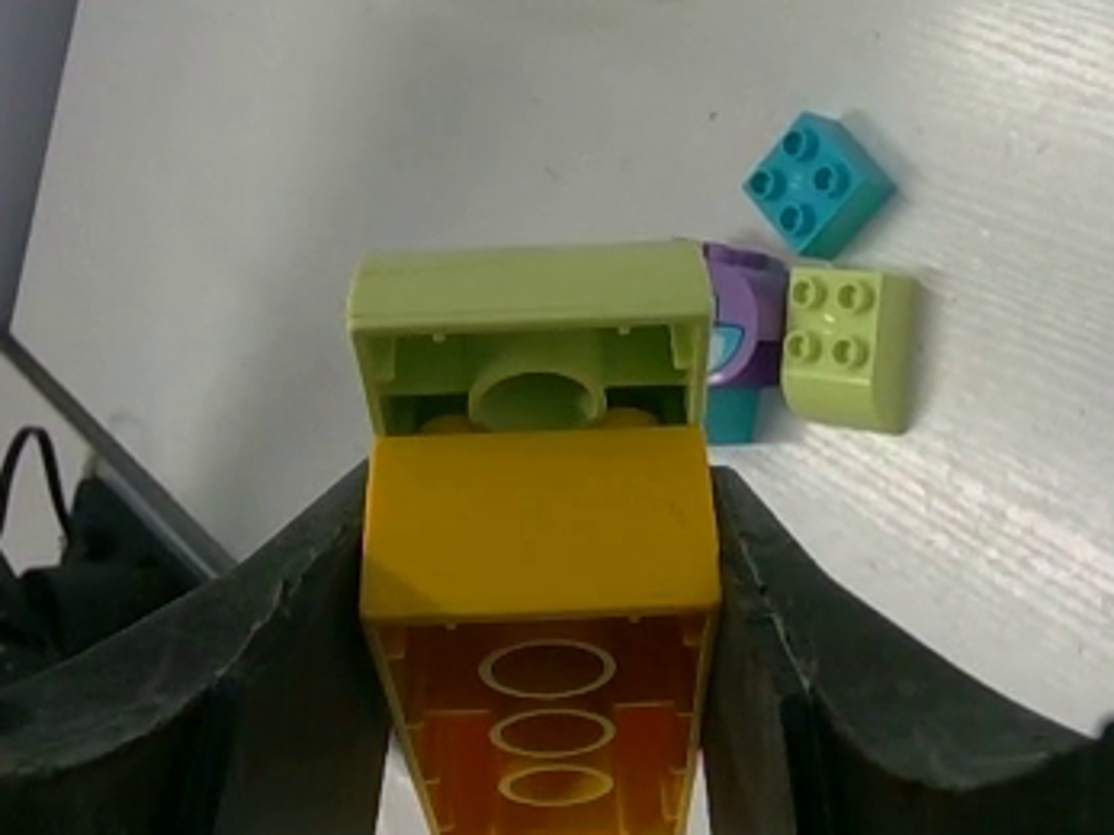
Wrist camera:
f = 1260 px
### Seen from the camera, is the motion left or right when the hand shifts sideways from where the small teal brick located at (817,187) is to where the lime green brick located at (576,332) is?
left

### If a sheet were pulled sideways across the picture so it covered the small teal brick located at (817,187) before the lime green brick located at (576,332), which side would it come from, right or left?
right

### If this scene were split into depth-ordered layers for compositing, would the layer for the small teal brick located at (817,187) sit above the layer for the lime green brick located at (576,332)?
no

